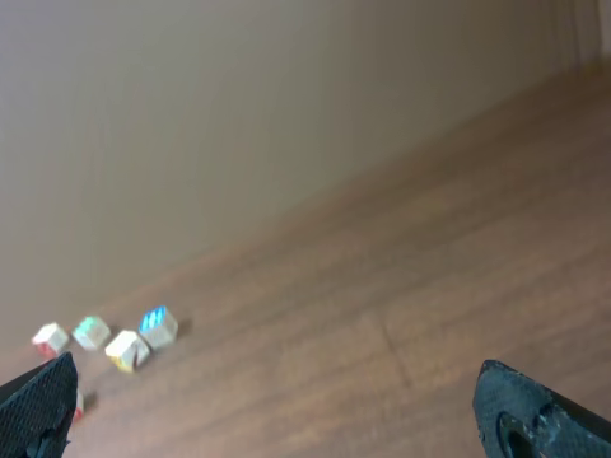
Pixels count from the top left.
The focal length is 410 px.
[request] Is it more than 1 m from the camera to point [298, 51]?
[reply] Nope
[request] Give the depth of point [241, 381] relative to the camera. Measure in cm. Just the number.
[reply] 36.7
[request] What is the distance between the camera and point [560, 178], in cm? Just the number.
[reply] 42.3
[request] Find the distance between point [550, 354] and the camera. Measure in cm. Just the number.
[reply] 27.3
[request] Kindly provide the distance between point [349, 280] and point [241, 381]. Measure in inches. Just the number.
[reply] 5.7
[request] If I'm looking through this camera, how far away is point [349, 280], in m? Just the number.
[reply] 0.426
